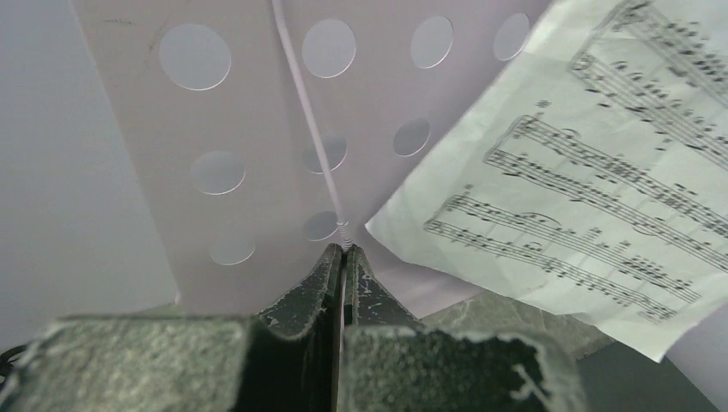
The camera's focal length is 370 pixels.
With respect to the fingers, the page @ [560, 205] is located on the right.
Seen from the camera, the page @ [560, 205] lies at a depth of 17.5 centimetres.
